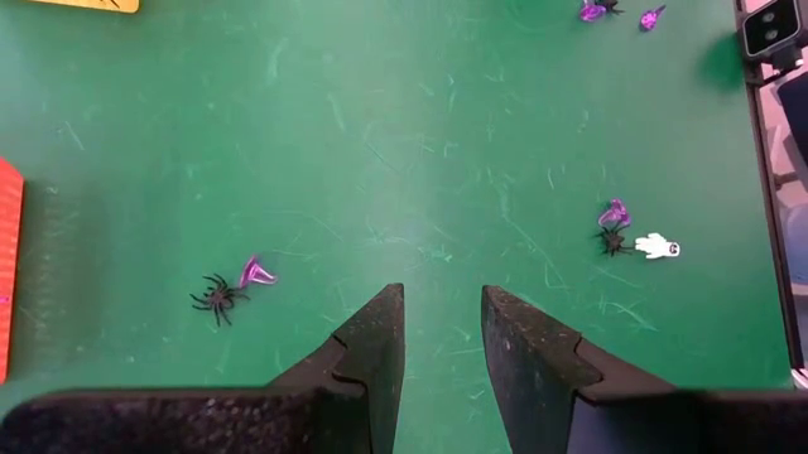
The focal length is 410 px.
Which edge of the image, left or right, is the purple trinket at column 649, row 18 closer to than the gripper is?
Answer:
right
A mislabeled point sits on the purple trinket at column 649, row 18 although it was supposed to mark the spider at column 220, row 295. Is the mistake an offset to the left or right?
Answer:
right
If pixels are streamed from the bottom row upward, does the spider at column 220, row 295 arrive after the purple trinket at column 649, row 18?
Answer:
no
